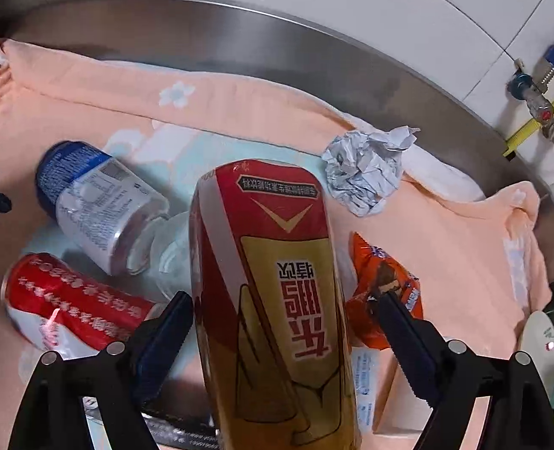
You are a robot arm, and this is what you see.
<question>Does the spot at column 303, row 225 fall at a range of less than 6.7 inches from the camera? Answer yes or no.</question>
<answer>yes</answer>
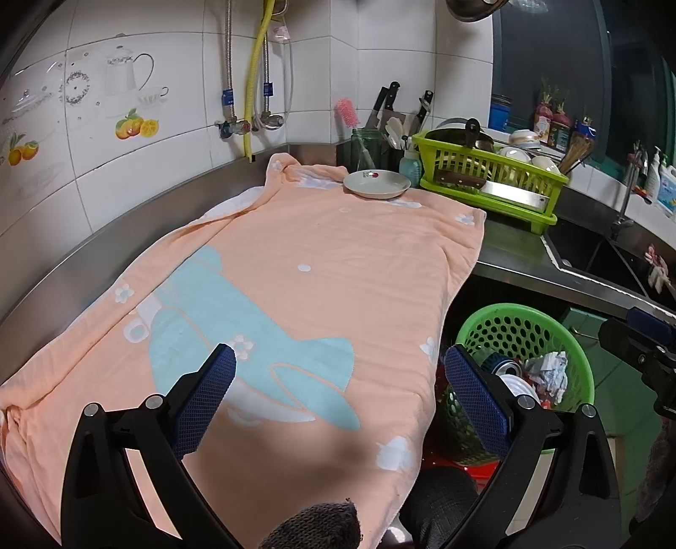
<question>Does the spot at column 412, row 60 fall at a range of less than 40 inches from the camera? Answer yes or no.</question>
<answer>yes</answer>
